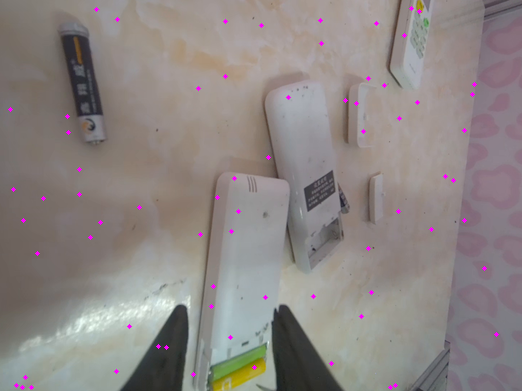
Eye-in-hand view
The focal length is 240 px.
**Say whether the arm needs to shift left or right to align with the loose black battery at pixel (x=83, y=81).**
From what I can see, left.

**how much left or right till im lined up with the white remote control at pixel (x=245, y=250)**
About 1 cm right, I think.

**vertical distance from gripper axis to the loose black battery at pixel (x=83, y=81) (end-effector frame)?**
Should be 8 cm up.

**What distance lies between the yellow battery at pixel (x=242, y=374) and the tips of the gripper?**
9 cm.

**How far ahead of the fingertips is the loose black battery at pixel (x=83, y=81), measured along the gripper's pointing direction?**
The loose black battery at pixel (x=83, y=81) is 4 cm ahead.

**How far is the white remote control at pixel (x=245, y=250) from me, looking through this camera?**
14 cm.

